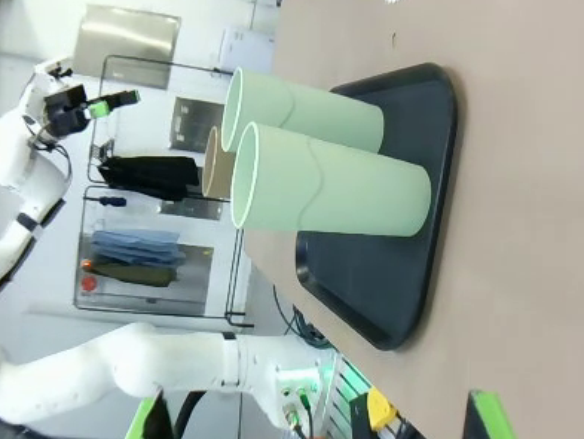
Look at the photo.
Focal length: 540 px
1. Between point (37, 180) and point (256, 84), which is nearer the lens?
Point (256, 84).
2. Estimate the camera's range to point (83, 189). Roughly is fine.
4.1 metres.
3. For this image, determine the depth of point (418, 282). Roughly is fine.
0.4 metres.
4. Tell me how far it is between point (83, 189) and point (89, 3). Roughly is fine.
1.5 metres.
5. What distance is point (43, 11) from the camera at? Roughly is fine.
3.9 metres.
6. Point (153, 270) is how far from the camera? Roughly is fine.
4.2 metres.
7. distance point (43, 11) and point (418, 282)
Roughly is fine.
4.5 metres.
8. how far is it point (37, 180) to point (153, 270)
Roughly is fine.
3.3 metres.
